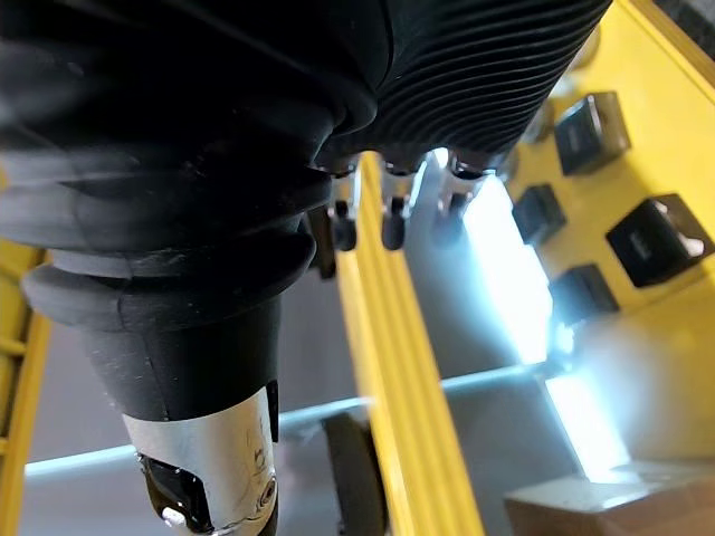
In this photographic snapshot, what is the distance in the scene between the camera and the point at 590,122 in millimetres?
567

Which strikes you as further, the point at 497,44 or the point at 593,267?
the point at 593,267

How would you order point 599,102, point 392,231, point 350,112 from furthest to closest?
point 599,102 > point 392,231 > point 350,112

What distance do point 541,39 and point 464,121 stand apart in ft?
0.086

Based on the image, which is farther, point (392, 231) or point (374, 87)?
point (392, 231)

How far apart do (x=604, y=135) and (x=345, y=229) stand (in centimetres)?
60.7

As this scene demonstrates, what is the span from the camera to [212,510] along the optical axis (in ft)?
0.307

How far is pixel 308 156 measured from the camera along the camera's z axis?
0.064 meters

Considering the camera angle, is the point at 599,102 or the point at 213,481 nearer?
the point at 213,481

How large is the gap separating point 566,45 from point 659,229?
597mm

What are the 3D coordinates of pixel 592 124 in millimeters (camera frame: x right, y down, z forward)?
(407, -265, 566)

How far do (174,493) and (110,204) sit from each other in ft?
0.251

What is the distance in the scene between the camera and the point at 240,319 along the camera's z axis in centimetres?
7.0

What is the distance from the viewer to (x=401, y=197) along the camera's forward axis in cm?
16.6

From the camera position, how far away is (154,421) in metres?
0.078

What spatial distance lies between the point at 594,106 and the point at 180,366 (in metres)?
0.732

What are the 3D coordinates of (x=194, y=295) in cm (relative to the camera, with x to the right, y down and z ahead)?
(-2.7, 0.2, 6.0)

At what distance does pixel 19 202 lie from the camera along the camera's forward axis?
0.047 metres

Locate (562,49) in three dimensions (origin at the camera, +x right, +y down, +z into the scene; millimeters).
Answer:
(45, -49, 71)

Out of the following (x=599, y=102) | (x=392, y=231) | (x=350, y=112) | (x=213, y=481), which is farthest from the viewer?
(x=599, y=102)

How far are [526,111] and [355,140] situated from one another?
0.153 feet

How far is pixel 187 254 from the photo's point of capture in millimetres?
58

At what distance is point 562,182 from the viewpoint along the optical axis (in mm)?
648
